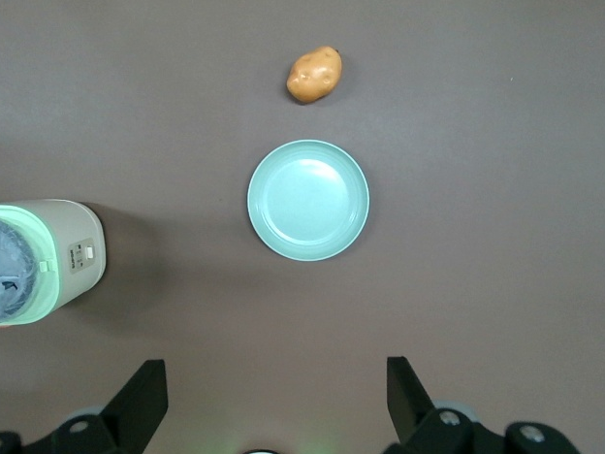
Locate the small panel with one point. x=79, y=255
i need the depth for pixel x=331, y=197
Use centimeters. 62.0cm.
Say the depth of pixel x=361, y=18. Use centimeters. 59.1cm.
